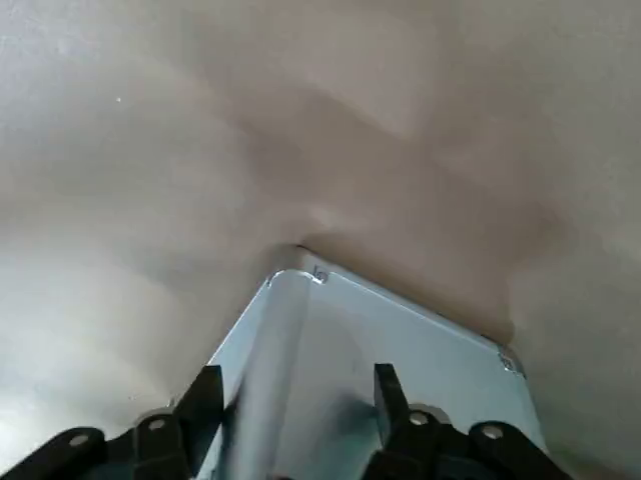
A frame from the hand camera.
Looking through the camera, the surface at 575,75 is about 13.6 cm away.
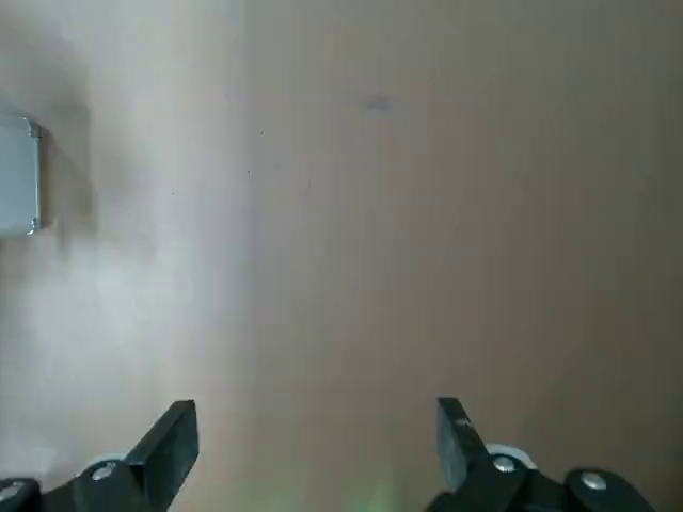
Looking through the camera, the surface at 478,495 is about 8.6 cm away.
